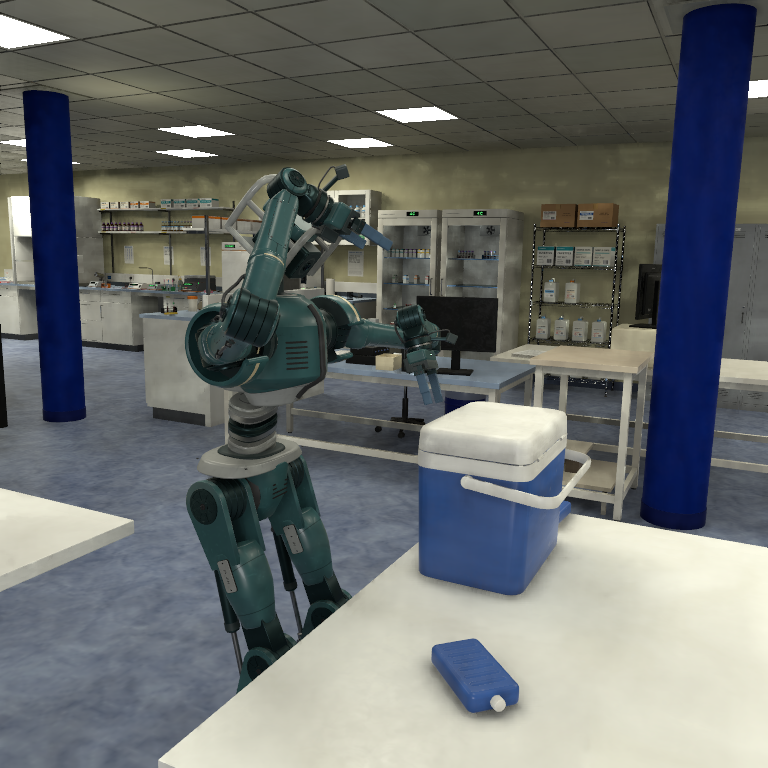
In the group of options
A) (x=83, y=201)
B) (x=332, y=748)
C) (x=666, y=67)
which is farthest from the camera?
(x=83, y=201)

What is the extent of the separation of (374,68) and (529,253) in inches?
154.24

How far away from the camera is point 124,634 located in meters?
2.711

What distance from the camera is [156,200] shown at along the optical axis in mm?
10624

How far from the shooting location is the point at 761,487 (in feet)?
15.256

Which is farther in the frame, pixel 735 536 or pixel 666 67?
pixel 666 67

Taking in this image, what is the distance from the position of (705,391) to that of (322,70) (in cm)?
321.2

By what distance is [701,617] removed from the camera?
144.4 centimetres

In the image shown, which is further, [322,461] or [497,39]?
[322,461]

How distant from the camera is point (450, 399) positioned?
518.9cm

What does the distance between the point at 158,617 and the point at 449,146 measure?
654.6 cm

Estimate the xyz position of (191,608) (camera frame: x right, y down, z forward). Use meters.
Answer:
(-0.782, 0.911, 2.919)

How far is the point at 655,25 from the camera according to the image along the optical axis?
3.808 meters

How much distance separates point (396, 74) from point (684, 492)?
3.290 m

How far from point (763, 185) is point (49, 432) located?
6.972 m

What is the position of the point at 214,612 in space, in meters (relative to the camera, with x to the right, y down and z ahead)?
(-0.681, 0.919, 2.890)

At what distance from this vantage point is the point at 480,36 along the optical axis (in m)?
4.057

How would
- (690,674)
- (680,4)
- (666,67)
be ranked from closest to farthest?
(690,674) → (680,4) → (666,67)

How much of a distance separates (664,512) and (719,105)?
2.097m

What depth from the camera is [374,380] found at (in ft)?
14.812

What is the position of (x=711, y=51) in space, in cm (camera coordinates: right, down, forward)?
(158.7, -161.2, 348.5)

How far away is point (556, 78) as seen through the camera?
4.961m

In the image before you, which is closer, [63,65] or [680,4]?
[680,4]
